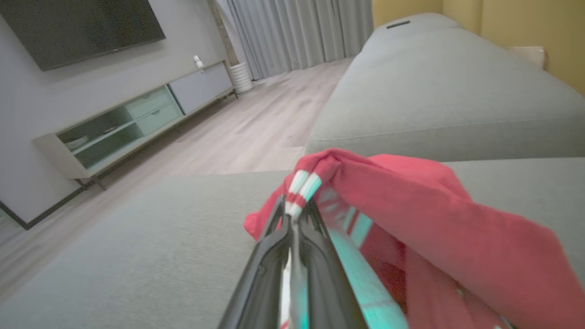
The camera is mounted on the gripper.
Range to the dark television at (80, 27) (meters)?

Approximately 1.77 m.

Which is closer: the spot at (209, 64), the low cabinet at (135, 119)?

The low cabinet at (135, 119).

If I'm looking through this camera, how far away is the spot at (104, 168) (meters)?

Approximately 1.68 m.

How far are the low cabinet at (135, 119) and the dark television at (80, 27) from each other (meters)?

Approximately 0.80 m.

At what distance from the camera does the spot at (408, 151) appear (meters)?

Approximately 0.46 m.

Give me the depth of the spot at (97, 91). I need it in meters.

Approximately 1.93 m.

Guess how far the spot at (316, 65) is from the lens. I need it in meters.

Approximately 3.58 m.

